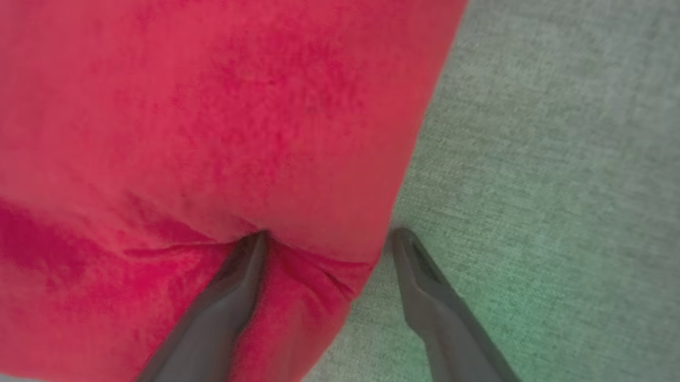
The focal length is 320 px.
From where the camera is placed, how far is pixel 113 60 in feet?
0.280

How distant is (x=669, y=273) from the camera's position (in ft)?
0.281

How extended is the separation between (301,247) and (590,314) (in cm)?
8.2

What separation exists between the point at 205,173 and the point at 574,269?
0.104 m

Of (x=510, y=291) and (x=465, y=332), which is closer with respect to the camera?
(x=465, y=332)

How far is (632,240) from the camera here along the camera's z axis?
0.282ft

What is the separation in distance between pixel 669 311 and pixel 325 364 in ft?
0.322

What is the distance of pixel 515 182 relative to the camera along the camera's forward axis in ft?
0.285

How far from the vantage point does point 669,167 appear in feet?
0.269

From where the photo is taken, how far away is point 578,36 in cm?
7.9

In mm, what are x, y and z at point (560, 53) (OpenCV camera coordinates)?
(55, -35, 80)

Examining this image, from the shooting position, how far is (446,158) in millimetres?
88

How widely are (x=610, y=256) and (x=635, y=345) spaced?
27mm

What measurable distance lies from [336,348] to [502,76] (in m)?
0.092

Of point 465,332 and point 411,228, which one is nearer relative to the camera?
point 465,332

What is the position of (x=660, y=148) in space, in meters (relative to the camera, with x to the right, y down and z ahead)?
(0.082, -0.011, 0.082)

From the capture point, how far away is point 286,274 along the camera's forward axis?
0.092 m

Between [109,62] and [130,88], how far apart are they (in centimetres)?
1.1

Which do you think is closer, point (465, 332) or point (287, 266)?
point (465, 332)

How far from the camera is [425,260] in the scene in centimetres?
8.4

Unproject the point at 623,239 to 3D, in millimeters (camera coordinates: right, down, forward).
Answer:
(75, 13, 86)
